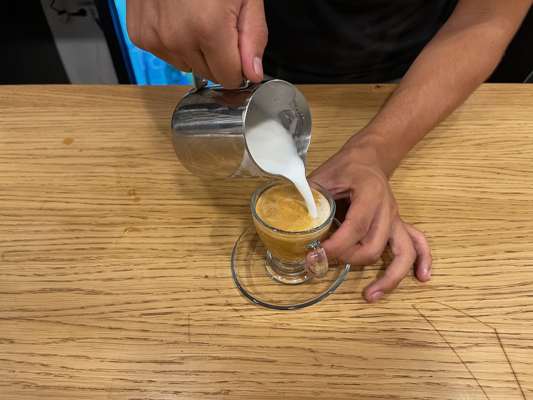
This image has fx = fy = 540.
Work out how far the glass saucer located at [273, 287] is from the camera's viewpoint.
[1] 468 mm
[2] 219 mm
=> 1
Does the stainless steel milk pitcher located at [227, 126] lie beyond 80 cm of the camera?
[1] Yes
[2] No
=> 2
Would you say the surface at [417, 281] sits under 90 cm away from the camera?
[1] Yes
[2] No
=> 1
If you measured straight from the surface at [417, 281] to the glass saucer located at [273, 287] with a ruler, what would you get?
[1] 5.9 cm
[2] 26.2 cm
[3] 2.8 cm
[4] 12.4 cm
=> 4
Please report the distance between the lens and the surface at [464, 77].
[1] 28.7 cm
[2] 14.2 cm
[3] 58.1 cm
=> 3
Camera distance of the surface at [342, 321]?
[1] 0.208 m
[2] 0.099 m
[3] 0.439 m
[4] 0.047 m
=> 3
